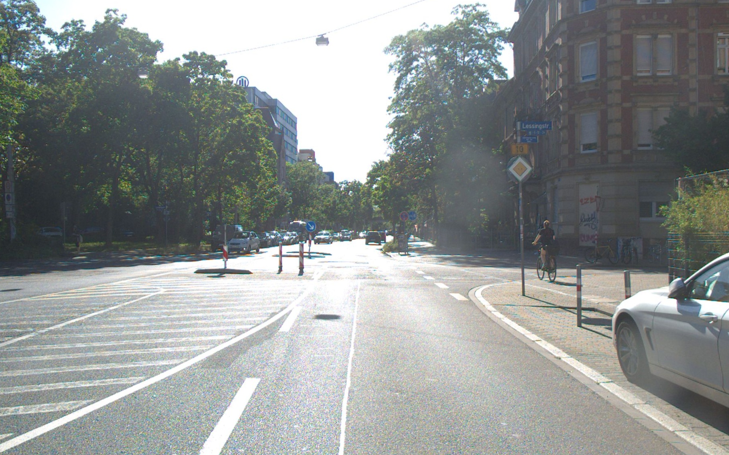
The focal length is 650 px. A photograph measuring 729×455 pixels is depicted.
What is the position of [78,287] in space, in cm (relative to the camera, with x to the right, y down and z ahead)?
(-736, 147, 1683)

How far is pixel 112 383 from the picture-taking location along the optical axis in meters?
6.37

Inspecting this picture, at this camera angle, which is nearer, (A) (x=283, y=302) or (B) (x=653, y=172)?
(A) (x=283, y=302)

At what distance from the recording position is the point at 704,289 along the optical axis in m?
5.79

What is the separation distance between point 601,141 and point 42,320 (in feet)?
97.2

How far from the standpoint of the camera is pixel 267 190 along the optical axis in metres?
70.1

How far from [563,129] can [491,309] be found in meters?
25.1

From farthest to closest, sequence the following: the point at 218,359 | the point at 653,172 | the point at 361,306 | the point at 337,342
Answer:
the point at 653,172, the point at 361,306, the point at 337,342, the point at 218,359

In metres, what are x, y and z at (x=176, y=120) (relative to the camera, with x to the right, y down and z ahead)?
(-12.44, -6.77, 43.14)

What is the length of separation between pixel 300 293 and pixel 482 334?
6.42m

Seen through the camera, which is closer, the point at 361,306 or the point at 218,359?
the point at 218,359

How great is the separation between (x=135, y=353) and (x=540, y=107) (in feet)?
123

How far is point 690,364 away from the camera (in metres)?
5.68

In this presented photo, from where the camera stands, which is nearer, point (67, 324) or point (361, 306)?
point (67, 324)

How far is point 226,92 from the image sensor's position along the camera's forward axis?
48.1m

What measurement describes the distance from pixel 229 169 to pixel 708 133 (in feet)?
110

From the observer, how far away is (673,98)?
1295 inches

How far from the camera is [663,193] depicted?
33170 mm

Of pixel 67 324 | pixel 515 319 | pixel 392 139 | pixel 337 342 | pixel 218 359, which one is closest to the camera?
pixel 218 359

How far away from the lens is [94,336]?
356 inches

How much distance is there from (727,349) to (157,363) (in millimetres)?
5648

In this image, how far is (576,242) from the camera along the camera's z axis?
34.7 meters

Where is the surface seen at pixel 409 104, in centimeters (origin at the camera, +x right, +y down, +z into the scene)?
(367, -955, 5322)
